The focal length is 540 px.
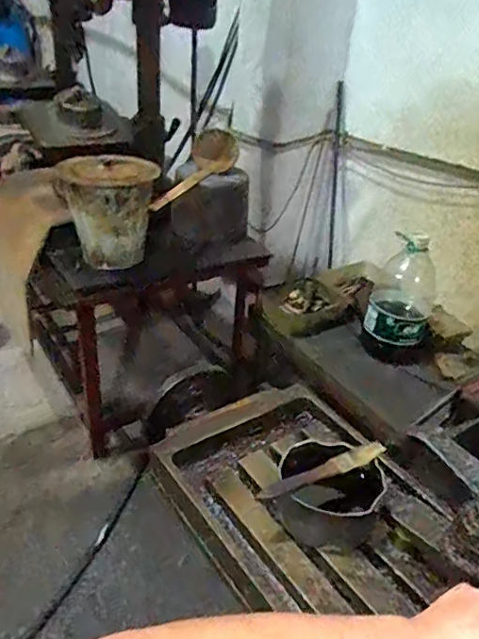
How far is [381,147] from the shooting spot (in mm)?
1955

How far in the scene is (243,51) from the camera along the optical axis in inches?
84.34

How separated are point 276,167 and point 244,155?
0.655 ft

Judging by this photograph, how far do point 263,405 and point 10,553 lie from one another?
116.3 cm

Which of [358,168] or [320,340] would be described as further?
[358,168]

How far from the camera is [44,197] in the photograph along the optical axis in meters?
1.56

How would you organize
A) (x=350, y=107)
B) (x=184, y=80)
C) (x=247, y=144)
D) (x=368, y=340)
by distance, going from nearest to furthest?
(x=368, y=340) → (x=184, y=80) → (x=350, y=107) → (x=247, y=144)

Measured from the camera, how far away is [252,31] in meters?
2.05

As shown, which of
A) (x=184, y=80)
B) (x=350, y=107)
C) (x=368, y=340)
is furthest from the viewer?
(x=350, y=107)

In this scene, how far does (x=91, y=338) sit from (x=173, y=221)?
0.78m

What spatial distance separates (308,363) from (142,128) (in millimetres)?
977

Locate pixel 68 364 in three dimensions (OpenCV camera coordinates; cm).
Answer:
(-69.3, 18.2, 218.5)

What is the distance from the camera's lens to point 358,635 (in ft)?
1.20

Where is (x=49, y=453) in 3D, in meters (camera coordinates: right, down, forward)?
(-0.644, 0.456, 1.824)

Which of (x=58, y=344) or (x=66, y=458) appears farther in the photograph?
(x=58, y=344)

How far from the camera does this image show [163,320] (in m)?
2.43

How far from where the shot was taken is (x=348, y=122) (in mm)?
2032

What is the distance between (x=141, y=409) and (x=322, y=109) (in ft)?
4.25

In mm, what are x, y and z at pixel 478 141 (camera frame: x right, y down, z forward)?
(772, -573, 1727)

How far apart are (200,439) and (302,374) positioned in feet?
3.13

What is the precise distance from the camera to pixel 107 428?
181.1 cm

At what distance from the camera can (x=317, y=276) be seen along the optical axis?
185.8 centimetres

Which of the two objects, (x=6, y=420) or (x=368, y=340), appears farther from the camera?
(x=6, y=420)
